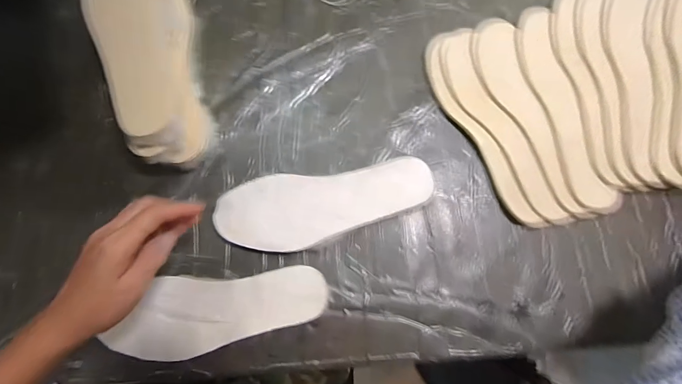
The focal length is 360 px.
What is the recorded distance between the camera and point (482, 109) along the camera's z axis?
1.474 feet

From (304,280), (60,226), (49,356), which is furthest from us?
(60,226)

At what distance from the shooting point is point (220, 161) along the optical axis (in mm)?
442

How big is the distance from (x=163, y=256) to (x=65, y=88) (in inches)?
12.19

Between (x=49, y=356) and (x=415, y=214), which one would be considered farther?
(x=415, y=214)

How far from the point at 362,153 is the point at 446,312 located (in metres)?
0.210

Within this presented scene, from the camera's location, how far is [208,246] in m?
0.424

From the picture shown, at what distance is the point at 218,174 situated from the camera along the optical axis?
0.439 m

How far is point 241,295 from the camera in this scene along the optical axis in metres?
0.395

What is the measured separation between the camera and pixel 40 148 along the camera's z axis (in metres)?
0.443

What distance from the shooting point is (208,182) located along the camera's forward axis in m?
0.438

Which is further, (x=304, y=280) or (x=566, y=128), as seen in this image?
(x=566, y=128)

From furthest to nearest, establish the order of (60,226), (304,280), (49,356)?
(60,226), (304,280), (49,356)

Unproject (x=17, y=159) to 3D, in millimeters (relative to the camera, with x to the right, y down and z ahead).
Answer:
(-412, -41, 436)

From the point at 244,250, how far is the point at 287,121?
0.169 meters

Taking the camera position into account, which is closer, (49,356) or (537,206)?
(49,356)

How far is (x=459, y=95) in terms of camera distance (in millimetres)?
454

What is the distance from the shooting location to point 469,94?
0.454 meters

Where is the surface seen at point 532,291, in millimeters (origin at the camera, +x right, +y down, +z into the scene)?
(219, 115, 421)

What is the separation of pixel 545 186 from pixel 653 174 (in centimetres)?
11.4

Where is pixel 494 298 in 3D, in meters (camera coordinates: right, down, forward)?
(0.175, 0.123, 0.418)

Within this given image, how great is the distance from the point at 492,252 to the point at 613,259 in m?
0.136

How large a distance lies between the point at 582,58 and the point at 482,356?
0.372m
